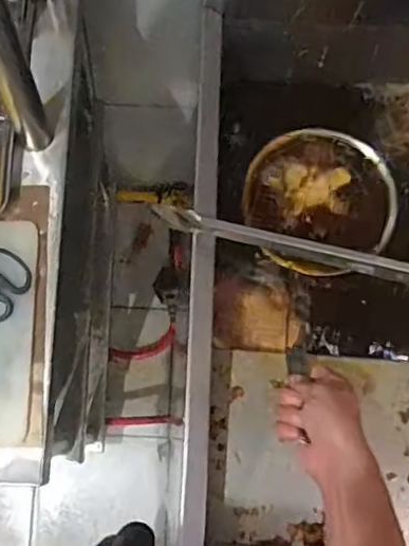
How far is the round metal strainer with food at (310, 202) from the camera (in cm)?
79.5
